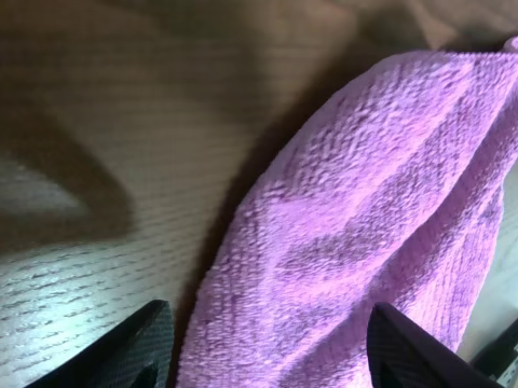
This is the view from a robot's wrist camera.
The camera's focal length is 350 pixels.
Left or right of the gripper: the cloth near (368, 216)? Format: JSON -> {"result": "right"}
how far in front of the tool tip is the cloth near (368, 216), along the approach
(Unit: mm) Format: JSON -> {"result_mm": 75}
